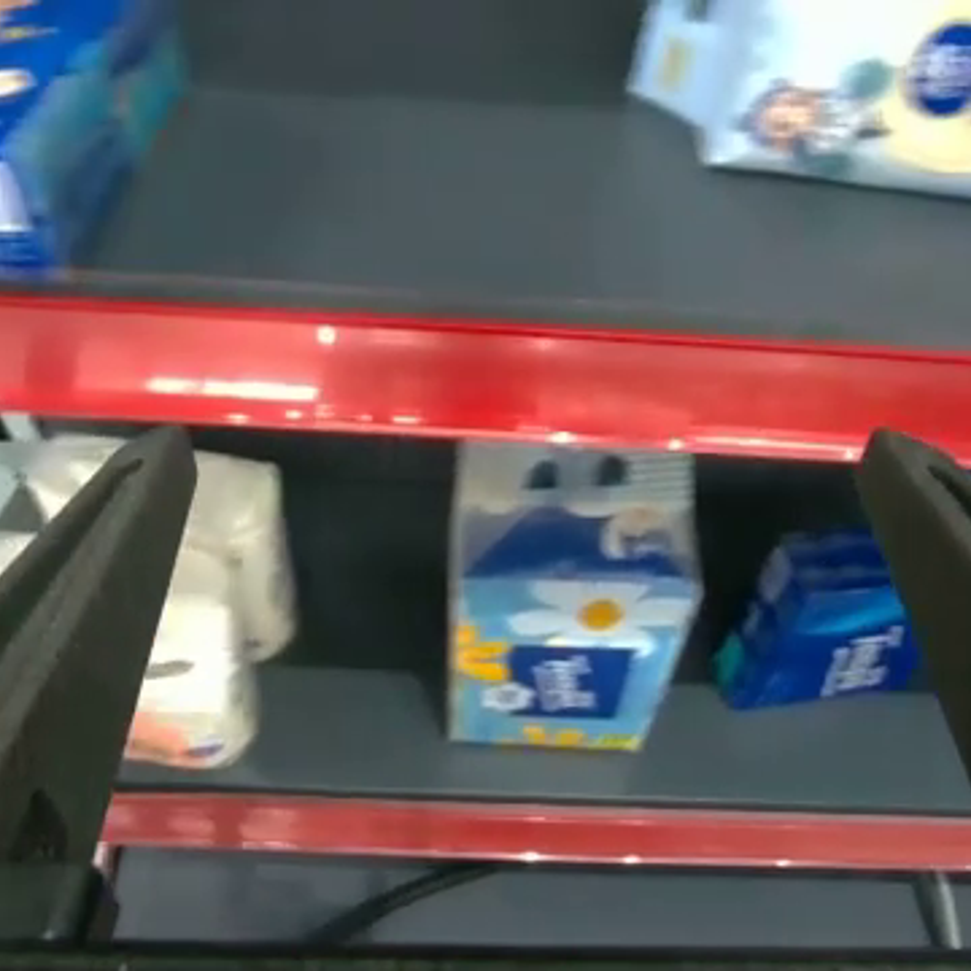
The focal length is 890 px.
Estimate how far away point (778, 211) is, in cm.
34.8
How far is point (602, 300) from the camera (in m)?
0.300
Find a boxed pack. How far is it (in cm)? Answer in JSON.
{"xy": [821, 643], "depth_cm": 60.0}
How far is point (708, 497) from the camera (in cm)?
77.2
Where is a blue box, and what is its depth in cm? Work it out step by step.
Location: (575, 543)
Edges: (450, 591), (695, 605)
Span in pixels = sqrt((695 - 450)^2 + (605 - 591)^2) = 245 px
Real span ≈ 13.9 cm
Depth = focal length * real span / span in pixels = 890 * 13.9 / 245 = 50.5 cm
